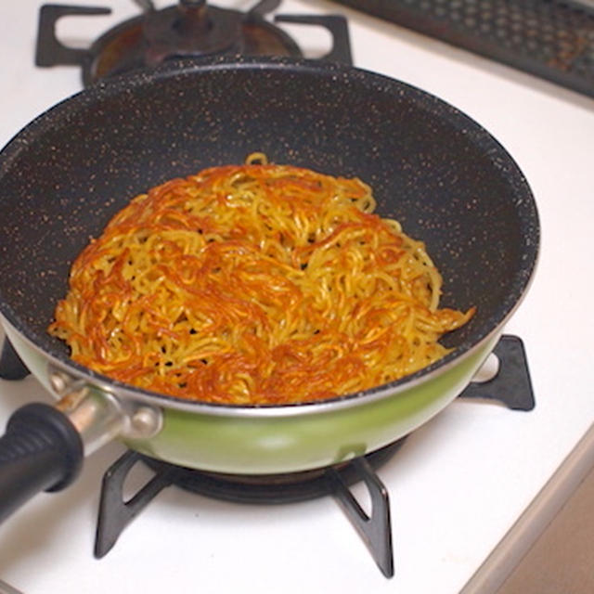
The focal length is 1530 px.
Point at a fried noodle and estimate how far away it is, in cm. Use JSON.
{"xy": [253, 290], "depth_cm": 79.0}
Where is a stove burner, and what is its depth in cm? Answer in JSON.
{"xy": [256, 495], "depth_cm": 72.8}
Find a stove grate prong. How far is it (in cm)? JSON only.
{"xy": [361, 519], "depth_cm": 71.7}
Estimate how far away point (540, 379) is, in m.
0.799
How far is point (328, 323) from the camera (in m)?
0.782
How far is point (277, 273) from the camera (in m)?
0.808
